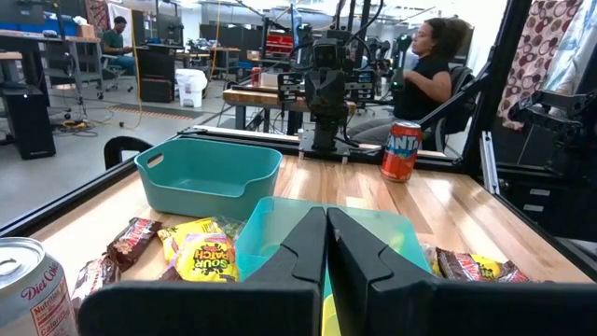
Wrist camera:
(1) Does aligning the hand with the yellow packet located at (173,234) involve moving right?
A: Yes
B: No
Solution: B: No
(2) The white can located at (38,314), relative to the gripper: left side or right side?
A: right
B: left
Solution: B: left
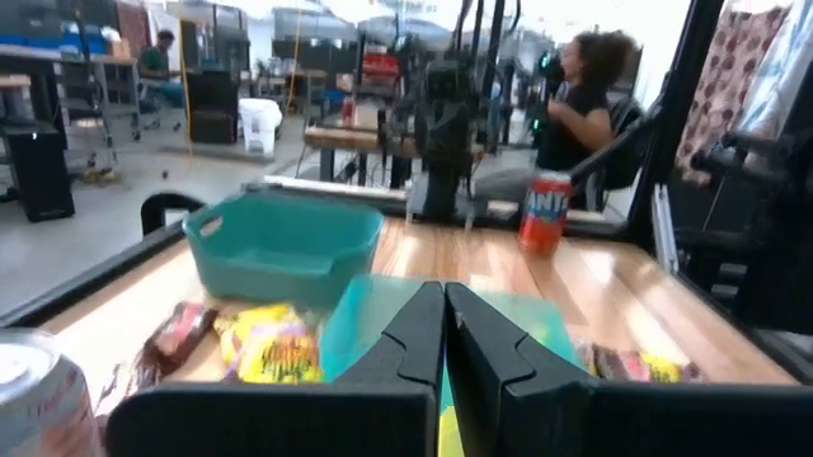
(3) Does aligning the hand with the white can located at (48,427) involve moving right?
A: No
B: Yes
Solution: A: No
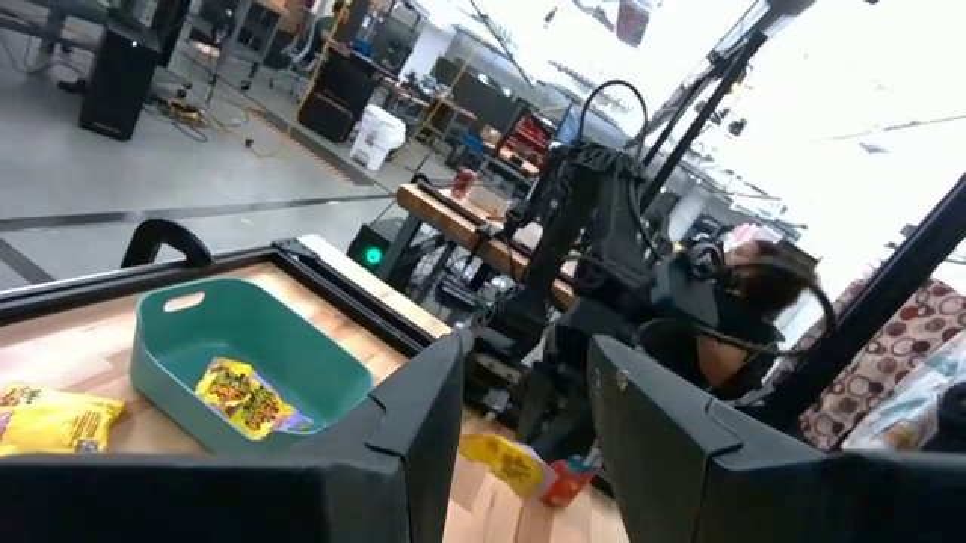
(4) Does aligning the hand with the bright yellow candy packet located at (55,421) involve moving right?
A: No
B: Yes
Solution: A: No
